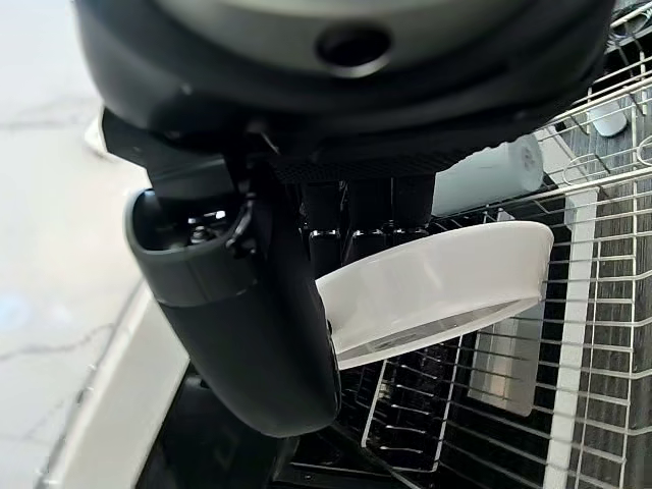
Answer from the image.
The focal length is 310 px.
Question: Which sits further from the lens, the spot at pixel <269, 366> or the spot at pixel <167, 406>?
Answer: The spot at pixel <167, 406>

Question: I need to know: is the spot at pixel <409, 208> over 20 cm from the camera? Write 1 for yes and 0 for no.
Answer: 0

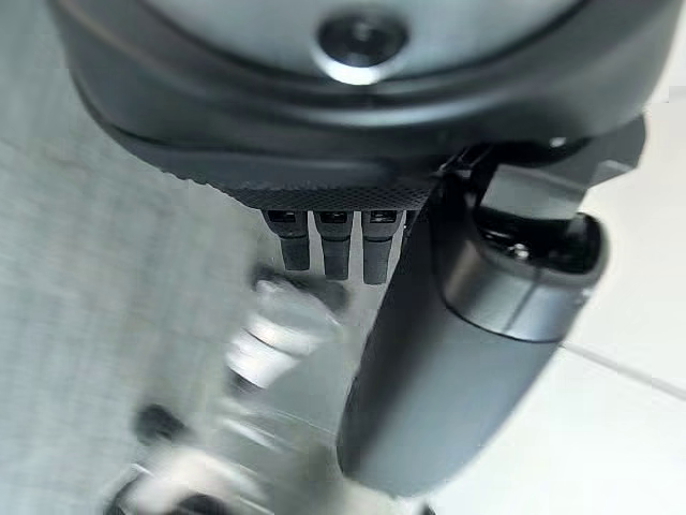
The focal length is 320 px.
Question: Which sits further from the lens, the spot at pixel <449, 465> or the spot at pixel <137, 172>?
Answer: The spot at pixel <137, 172>

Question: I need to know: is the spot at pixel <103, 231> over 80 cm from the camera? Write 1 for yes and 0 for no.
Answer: 0

